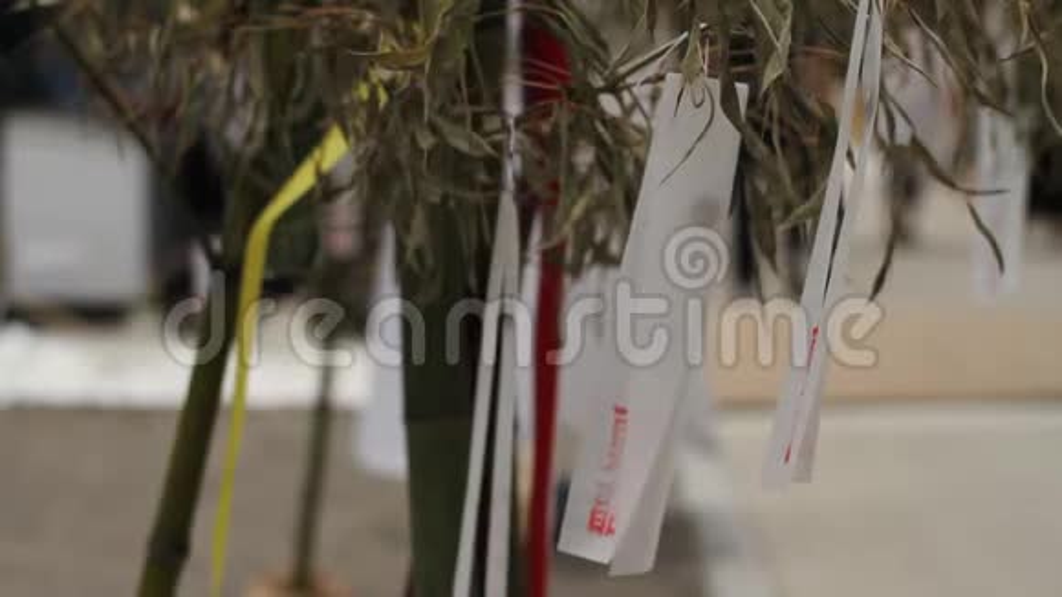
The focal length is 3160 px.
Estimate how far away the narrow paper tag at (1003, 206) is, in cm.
181.7
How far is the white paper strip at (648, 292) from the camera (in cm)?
147.9
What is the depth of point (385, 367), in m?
2.188
